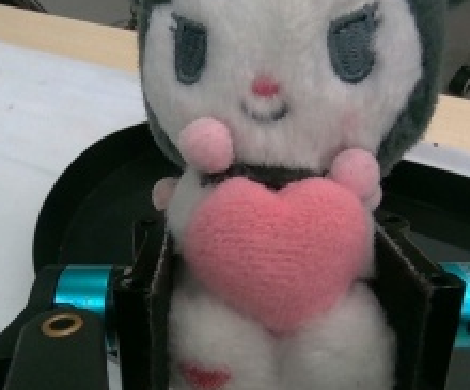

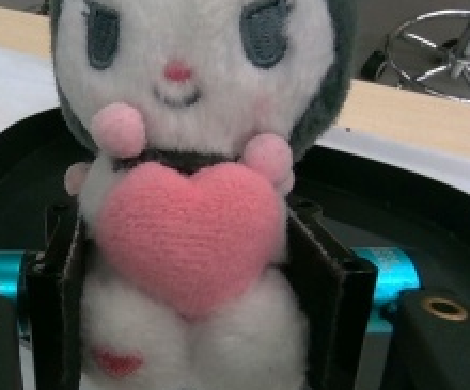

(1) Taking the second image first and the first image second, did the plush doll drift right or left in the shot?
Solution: right
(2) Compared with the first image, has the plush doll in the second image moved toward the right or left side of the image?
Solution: left
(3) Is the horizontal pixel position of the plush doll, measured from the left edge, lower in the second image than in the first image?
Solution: yes
